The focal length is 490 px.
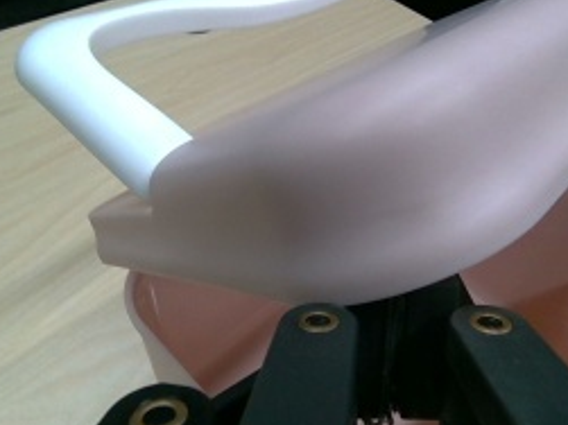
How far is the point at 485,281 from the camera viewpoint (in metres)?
0.325

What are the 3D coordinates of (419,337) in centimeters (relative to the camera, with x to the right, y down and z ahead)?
(2.3, 2.1, 7.9)

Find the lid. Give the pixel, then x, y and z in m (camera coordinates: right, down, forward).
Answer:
(422, 163), at (0.021, -0.007, 0.072)

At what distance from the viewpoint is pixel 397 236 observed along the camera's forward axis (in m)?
0.074

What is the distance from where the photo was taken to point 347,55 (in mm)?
536

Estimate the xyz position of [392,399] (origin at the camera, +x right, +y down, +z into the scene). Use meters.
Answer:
(0.018, 0.032, 0.081)

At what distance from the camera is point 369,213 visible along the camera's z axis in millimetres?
74

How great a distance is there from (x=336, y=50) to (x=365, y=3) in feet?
0.415

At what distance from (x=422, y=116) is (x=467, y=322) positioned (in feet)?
0.103

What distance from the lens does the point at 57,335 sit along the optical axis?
30.2 cm

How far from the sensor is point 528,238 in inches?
11.16

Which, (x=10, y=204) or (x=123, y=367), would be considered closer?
(x=123, y=367)

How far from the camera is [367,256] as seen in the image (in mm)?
76

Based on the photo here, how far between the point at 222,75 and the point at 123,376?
0.995 feet

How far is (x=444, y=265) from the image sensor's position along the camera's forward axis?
7.4cm

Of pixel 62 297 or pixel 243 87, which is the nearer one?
pixel 62 297

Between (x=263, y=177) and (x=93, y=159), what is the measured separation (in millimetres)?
352

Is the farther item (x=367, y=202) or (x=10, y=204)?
(x=10, y=204)
